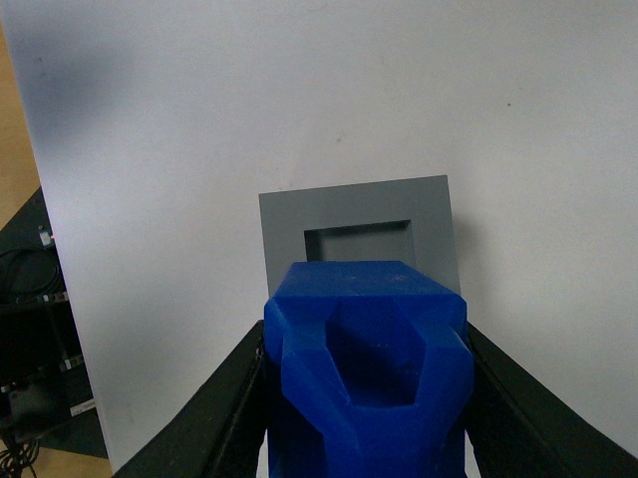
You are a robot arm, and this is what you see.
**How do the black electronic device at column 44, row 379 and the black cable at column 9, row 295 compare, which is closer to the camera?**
The black electronic device is closer.

